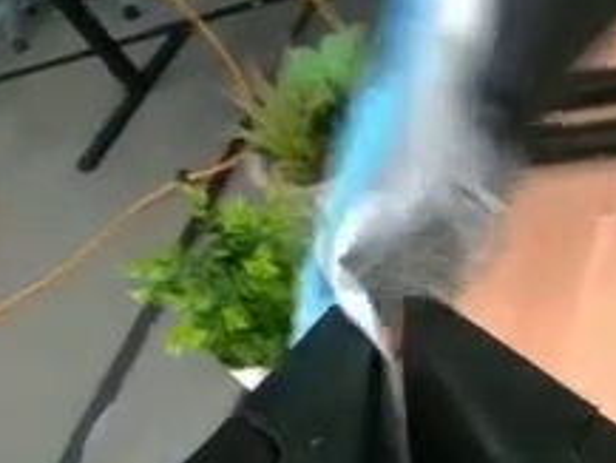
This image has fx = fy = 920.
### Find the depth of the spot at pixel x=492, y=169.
4.1 inches

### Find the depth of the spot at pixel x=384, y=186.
3.9 inches

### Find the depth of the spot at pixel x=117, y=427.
84.3 inches

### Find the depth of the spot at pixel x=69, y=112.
142.0 inches

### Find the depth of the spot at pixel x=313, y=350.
3.5 inches

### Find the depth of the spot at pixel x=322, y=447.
2.8 inches

